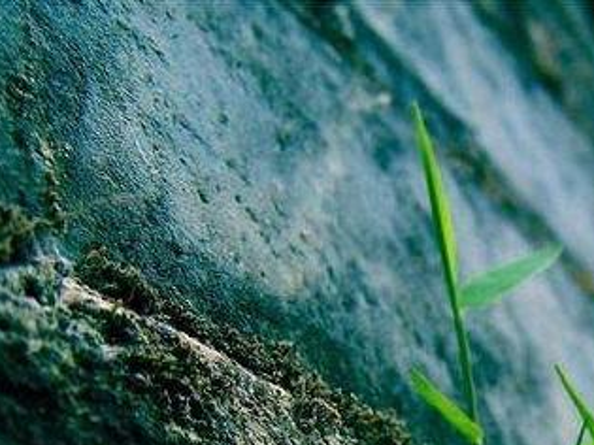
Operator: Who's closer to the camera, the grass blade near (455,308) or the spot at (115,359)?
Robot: The spot at (115,359)
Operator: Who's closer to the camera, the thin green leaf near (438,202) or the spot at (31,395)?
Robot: The spot at (31,395)
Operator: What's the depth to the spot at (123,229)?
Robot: Roughly 37.1 centimeters
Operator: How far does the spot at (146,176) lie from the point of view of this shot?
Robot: Roughly 38.4 centimeters
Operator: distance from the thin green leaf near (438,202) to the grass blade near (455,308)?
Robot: Roughly 2.6 centimeters
